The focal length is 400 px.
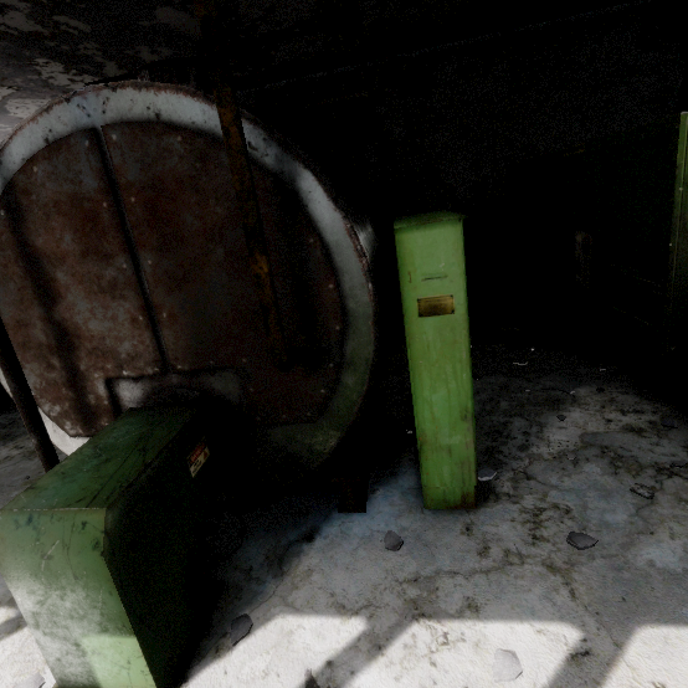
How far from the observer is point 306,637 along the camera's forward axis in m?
2.70

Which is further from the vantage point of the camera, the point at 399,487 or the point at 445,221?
the point at 399,487

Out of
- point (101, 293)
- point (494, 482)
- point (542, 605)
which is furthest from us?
point (494, 482)

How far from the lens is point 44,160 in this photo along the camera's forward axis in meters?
2.89

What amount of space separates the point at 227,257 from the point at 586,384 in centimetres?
476

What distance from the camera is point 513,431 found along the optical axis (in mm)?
4505

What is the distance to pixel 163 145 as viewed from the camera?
108 inches

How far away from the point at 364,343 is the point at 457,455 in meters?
1.24

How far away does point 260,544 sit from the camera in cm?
350

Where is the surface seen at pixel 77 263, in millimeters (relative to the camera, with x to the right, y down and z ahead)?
(-2153, -653, 3143)

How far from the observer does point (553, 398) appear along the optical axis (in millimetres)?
5042

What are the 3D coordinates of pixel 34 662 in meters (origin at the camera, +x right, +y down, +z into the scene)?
(-2.14, 2.19, 2.79)

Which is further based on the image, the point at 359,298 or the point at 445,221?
the point at 359,298

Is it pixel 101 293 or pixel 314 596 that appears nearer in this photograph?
pixel 314 596

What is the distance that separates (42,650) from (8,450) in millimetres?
4671

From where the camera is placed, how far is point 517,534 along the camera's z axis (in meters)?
3.22

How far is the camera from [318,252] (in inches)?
113

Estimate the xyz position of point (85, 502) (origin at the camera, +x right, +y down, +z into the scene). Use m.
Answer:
(-1.43, 0.87, 2.21)

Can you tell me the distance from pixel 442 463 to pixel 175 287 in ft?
8.63

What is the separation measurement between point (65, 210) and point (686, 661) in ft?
16.2

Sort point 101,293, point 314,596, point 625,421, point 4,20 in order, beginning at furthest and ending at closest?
point 4,20 → point 625,421 → point 101,293 → point 314,596

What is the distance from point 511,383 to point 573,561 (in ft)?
9.49

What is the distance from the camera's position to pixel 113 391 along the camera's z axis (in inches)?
141
